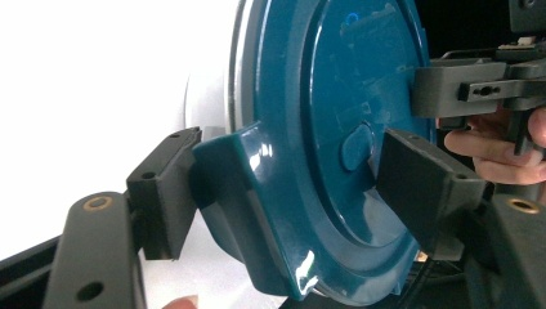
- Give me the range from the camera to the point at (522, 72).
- 12.9 cm
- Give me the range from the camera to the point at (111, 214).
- 6.5 cm
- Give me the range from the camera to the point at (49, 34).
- 11.2 cm
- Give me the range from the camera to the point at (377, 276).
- 10.3 cm
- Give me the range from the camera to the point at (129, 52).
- 13.1 cm
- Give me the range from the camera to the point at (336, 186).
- 9.1 cm
